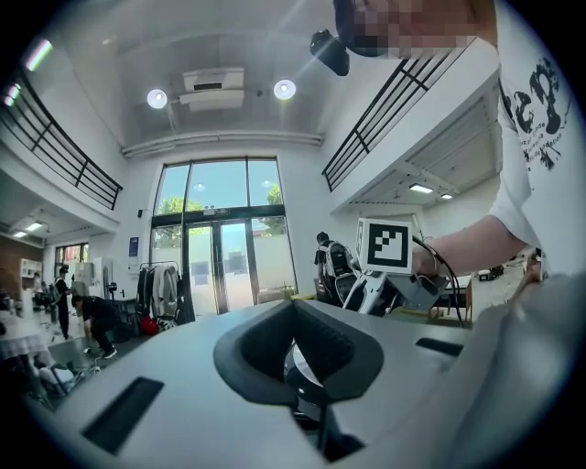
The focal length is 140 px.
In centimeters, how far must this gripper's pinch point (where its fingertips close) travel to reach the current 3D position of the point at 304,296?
351.3

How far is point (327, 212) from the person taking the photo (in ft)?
14.799

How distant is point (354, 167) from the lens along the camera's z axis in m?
3.274

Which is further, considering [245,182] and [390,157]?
[245,182]

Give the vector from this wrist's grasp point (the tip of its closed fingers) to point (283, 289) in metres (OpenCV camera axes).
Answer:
(-0.254, 1.498, 3.461)

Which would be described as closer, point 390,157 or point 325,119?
point 390,157

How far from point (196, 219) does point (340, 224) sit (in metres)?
4.514

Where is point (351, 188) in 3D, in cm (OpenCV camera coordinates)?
(158.3, -119.9, 348.6)

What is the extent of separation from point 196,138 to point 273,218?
3829 millimetres

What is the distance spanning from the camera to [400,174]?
3.006 metres

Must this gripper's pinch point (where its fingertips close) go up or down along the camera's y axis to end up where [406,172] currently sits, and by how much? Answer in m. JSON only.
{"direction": "up", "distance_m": 1.454}

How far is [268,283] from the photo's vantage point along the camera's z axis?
3691 mm

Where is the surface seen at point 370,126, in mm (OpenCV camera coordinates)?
(1923, -2616, 2666)

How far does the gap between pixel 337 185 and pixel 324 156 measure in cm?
157.1

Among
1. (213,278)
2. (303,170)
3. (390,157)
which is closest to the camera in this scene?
(390,157)

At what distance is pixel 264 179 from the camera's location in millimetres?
4563

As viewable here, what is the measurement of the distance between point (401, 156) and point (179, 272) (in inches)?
228.57

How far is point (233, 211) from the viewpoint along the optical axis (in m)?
3.918

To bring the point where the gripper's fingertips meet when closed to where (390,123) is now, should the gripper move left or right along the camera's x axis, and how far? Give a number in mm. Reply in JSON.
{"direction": "right", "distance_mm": 2112}

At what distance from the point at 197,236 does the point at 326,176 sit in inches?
182.61

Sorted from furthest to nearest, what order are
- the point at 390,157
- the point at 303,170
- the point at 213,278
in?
the point at 303,170 > the point at 213,278 > the point at 390,157

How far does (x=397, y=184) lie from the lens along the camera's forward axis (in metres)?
3.550

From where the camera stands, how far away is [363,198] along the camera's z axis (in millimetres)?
4424

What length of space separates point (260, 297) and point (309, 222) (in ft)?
8.411

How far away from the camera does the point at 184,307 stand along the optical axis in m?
2.712

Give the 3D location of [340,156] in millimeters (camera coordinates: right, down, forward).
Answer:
(1490, -2394, 3893)

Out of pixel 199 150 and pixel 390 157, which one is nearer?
pixel 390 157
